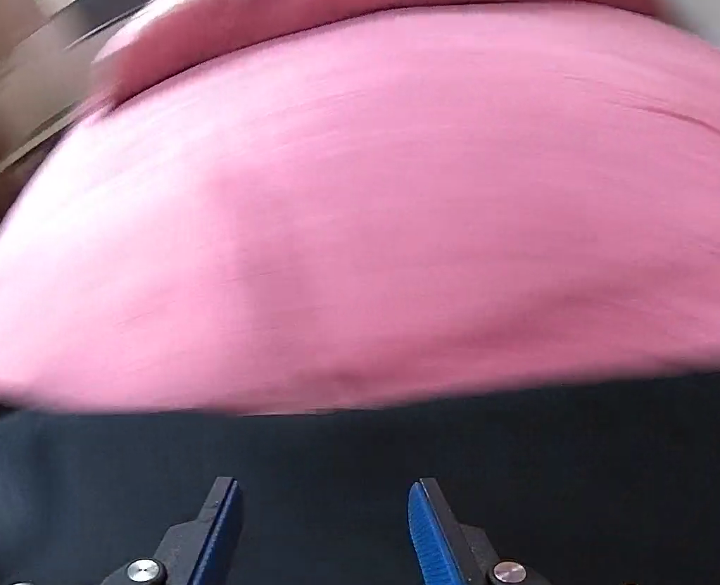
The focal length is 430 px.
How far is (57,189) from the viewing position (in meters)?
0.600

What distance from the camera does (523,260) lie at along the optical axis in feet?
0.902

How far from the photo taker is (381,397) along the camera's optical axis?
22.3cm

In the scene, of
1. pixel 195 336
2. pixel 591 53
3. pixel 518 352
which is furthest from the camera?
pixel 591 53

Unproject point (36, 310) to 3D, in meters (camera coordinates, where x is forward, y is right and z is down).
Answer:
(0.365, -0.337, 0.004)

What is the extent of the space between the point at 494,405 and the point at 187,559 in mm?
162

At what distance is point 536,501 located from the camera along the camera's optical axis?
164mm

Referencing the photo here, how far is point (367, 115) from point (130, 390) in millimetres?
369

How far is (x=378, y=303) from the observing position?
0.270 meters

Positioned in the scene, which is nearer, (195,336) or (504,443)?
(504,443)

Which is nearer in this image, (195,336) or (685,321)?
(685,321)

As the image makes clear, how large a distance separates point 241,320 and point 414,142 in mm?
241

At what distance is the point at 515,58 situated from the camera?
546 mm

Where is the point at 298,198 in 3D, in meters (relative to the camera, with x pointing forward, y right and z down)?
(0.368, -0.052, -0.082)

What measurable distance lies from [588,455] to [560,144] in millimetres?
302

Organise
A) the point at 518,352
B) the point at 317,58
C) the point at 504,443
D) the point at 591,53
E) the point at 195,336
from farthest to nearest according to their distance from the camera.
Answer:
the point at 317,58 > the point at 591,53 > the point at 195,336 > the point at 518,352 > the point at 504,443

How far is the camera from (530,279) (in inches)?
10.35

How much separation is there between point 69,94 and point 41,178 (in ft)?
3.433

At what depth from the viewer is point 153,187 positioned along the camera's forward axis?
1.523ft

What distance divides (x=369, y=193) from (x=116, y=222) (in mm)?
291

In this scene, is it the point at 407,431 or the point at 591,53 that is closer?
the point at 407,431

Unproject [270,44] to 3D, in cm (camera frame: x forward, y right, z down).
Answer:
(83.8, -18.1, -56.1)

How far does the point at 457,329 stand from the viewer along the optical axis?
246 millimetres
